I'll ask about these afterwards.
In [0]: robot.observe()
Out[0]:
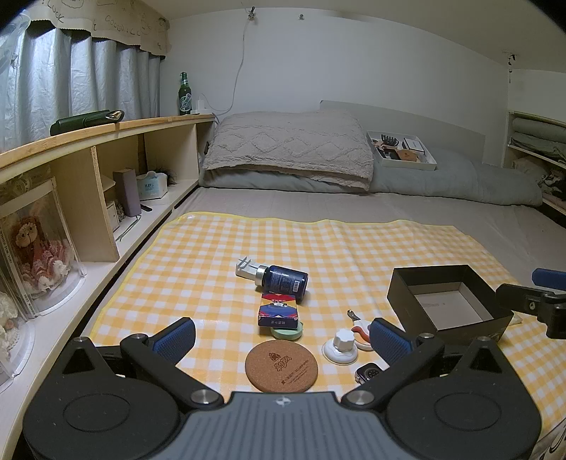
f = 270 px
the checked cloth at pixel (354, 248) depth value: 0.67 m
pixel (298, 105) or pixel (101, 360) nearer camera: pixel (101, 360)
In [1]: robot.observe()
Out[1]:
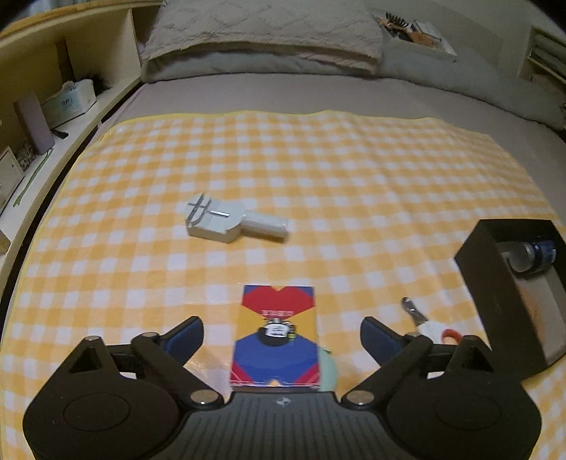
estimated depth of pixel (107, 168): 0.33 m
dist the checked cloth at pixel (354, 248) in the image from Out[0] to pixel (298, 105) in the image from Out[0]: 0.94 m
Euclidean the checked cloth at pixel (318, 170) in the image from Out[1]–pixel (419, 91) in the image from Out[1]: 0.62 m
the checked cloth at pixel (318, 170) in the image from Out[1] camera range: 0.36 m
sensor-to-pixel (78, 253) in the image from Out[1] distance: 0.24 m
